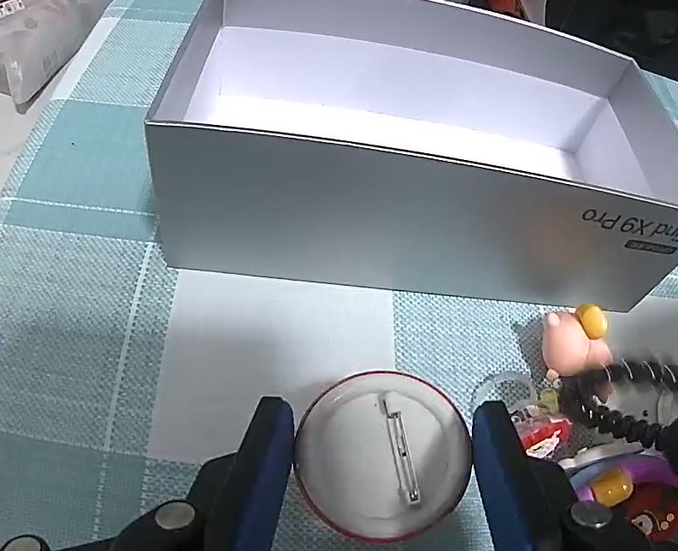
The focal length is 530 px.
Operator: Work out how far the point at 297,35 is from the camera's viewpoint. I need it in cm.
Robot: 19.7 cm
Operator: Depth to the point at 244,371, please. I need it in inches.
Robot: 6.1 in
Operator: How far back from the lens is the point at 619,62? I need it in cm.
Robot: 19.4 cm
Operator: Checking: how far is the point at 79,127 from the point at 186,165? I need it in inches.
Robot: 4.0 in
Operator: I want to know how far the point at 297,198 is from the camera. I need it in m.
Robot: 0.142 m
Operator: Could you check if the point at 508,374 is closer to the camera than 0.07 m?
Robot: no
